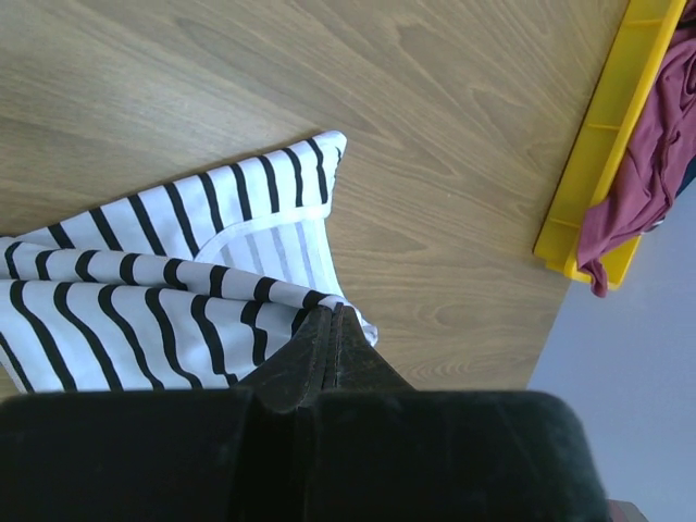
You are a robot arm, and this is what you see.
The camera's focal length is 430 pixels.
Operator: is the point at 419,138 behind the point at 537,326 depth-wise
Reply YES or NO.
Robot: NO
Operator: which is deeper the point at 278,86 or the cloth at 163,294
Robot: the point at 278,86
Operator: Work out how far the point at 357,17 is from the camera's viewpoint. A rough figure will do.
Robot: 27 centimetres
